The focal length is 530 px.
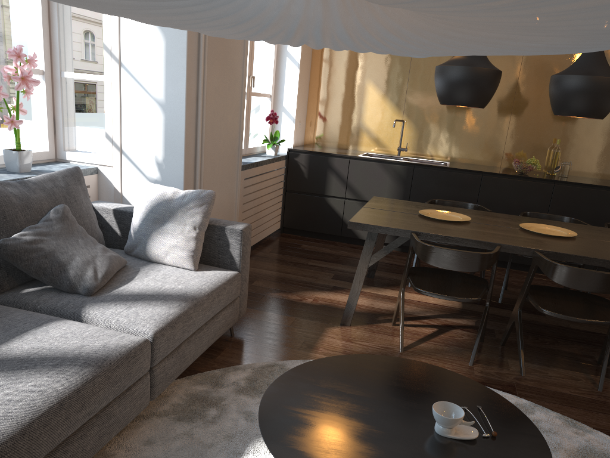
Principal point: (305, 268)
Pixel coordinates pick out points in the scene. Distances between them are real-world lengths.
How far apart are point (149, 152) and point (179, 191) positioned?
1.96 ft

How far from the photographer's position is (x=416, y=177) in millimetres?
5053

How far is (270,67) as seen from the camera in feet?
42.5

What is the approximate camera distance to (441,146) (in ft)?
18.3

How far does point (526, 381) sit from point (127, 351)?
2114 millimetres

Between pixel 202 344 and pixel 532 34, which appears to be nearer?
pixel 532 34

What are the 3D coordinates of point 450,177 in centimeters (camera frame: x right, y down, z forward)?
(137, -86, 497)

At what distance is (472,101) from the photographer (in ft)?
10.7

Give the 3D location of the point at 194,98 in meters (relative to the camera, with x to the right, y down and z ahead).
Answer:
(-0.69, -1.07, 3.31)

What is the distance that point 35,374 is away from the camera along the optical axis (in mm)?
1700

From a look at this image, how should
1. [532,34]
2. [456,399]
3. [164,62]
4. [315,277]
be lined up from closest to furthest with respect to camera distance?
[532,34] → [456,399] → [164,62] → [315,277]

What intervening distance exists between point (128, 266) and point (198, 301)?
51 cm

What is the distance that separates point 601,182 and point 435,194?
1.55m

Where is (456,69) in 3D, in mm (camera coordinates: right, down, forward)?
(916, -1203, 3184)

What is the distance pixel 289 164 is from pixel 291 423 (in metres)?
4.13

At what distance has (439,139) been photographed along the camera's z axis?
5.57 meters

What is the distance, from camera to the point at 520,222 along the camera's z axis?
374 cm

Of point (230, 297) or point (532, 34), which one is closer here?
point (532, 34)

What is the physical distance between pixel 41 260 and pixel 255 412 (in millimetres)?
1161

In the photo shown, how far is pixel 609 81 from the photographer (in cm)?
300

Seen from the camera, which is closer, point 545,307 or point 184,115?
point 545,307

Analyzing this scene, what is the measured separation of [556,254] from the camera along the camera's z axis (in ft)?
9.70

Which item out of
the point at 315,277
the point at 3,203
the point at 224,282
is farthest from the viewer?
the point at 315,277
